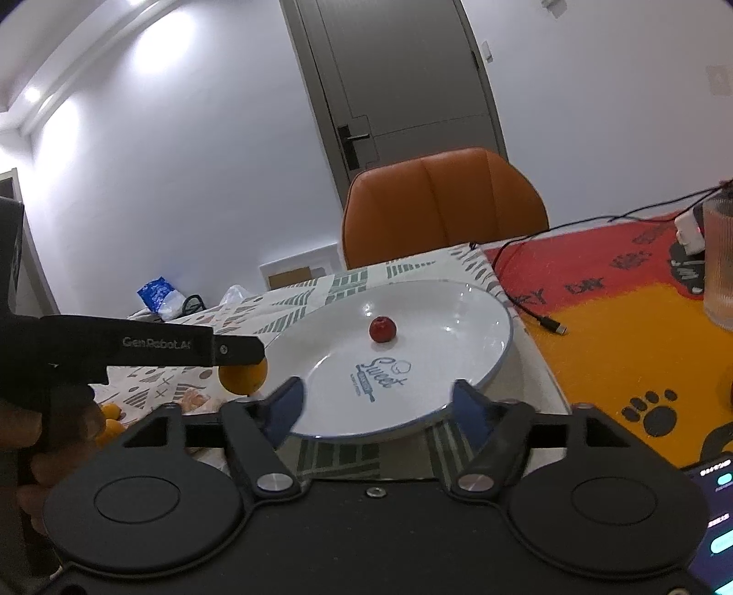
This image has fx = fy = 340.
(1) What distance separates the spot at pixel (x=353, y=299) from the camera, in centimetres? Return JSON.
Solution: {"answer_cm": 35}
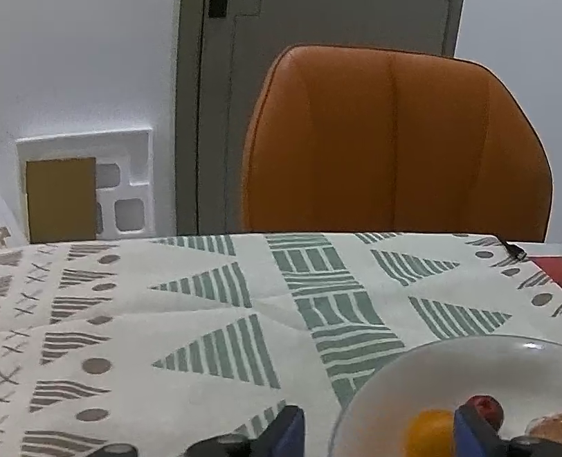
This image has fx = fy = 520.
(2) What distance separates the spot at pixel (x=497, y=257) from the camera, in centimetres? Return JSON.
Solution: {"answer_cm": 45}
